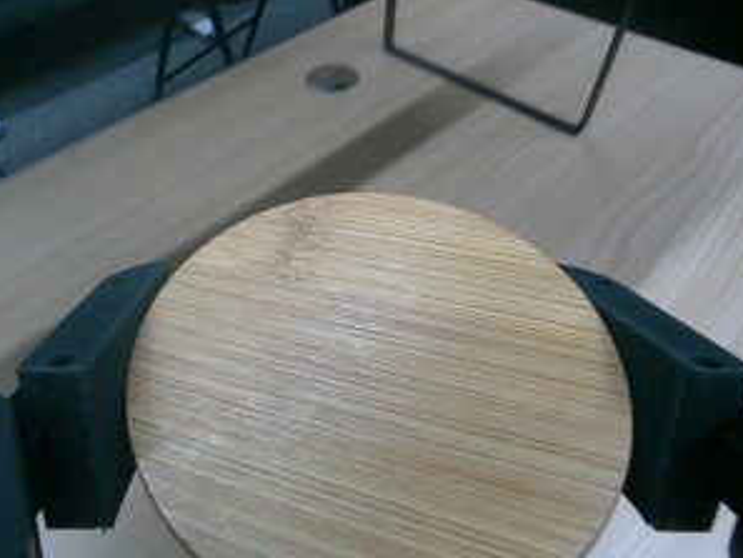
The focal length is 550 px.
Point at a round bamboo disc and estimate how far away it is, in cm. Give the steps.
Position in the image: (381, 396)
Opposite edges: (131, 375), (621, 375)
Apparent span = 621 - 131 = 490 px
Actual span ≈ 6.9 cm
Depth = focal length · actual span / apparent span = 550 · 6.9 / 490 = 7.7 cm
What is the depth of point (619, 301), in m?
0.084
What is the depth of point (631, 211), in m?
0.391
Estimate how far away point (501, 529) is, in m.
0.064
